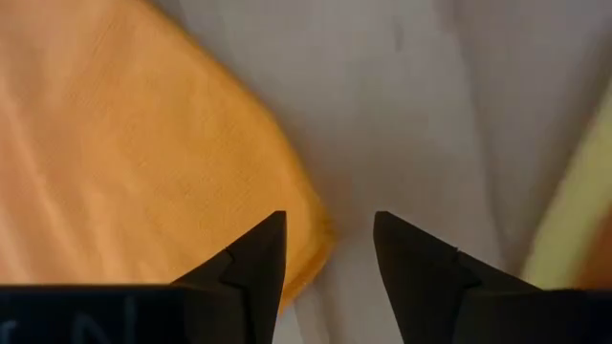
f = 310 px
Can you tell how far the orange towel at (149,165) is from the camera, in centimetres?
roughly 15.4cm
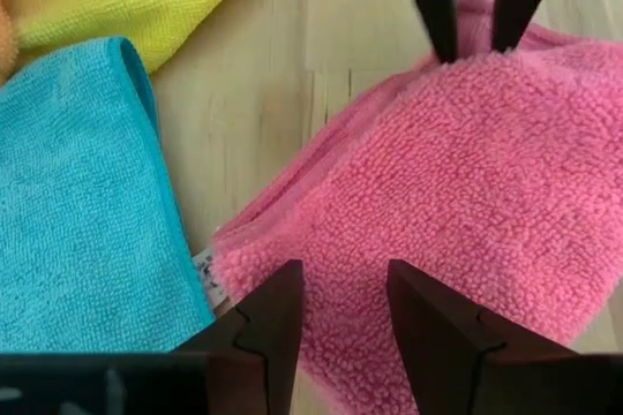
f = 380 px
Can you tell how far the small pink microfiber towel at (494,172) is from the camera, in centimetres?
roughly 12.0cm
